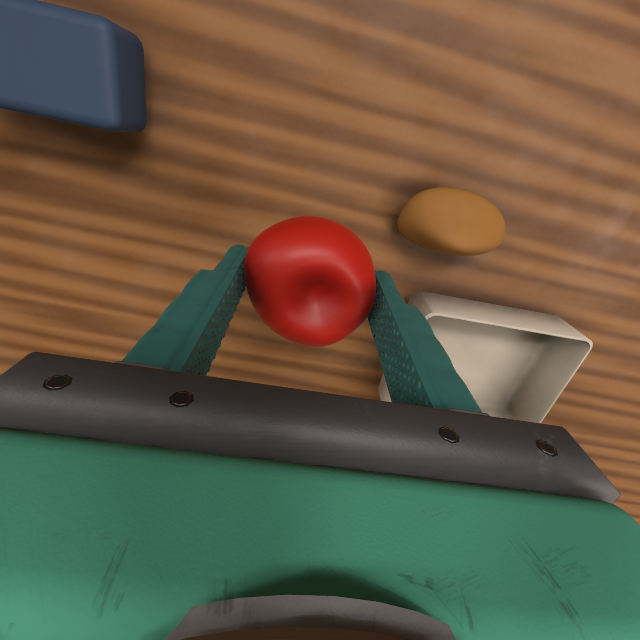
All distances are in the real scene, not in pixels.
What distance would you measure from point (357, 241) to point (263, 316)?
0.209ft

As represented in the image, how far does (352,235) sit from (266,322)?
66 millimetres

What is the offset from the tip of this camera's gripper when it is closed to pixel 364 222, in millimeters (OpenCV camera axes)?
(45, -59, 92)

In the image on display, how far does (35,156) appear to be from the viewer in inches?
10.62

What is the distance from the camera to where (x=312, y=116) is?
25.9 centimetres

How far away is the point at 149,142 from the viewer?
0.27 m

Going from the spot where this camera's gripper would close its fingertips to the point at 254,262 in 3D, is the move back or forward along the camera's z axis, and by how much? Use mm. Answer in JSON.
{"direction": "back", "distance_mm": 41}

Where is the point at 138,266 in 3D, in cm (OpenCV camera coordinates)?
(-16.7, -4.9, 31.4)

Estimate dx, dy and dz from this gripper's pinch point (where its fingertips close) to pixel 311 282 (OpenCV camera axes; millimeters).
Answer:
(2, 7, -32)

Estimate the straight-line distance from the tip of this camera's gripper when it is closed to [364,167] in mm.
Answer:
128

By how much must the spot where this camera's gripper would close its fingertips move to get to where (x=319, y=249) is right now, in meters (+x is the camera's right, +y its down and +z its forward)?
(0.006, -0.008, -0.044)

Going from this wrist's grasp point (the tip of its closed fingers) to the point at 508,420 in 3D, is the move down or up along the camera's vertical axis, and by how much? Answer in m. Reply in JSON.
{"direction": "down", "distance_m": 0.051}

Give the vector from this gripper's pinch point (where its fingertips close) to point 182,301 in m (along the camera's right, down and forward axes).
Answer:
(-0.045, 0.019, -0.080)

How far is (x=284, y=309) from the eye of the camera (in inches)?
6.90

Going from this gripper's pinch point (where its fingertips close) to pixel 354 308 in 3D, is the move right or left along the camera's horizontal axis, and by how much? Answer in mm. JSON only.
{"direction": "right", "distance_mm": 24}

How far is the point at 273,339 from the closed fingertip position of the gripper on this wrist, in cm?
16.0

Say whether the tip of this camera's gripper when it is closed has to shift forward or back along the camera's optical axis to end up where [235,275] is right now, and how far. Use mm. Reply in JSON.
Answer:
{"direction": "back", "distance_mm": 47}

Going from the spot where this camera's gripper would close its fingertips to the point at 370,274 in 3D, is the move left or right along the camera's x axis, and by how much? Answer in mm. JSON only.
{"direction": "right", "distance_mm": 33}

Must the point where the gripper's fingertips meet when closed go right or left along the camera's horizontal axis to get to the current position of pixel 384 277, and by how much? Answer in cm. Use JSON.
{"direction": "right", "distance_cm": 4.3}

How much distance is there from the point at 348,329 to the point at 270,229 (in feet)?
0.22
